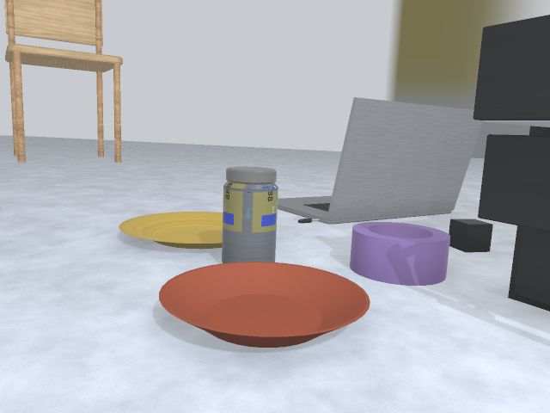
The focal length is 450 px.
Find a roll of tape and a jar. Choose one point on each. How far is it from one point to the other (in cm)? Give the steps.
Roll of tape: pixel (400, 253), depth ≈ 47.9 cm
Jar: pixel (249, 215), depth ≈ 48.8 cm
Offset in the image plane ≈ 16.6 cm
Depth offset = 48.8 - 47.9 = 0.9 cm
Total distance = √(offset in the image plane² + depth offset²) = √(16.6² + 0.9²) = 16.6 cm
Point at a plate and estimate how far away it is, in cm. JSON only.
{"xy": [264, 302], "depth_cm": 40.6}
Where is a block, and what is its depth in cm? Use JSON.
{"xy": [470, 235], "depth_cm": 63.4}
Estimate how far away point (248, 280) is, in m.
0.439
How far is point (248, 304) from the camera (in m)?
0.400
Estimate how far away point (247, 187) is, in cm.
48.5
